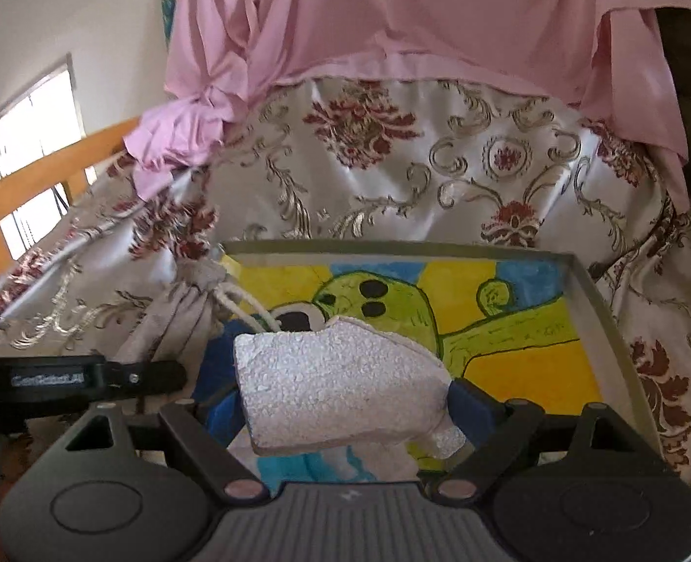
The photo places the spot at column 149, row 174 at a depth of 47 centimetres.
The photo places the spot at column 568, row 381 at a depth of 23 centimetres.
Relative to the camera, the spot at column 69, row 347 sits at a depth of 22 centimetres.
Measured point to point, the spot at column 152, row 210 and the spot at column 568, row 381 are 47 centimetres apart.
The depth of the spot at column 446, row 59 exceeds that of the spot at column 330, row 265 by 15 centimetres.
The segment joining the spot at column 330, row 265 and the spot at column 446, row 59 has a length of 42 centimetres.
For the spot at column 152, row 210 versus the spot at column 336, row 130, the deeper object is the spot at column 336, row 130.
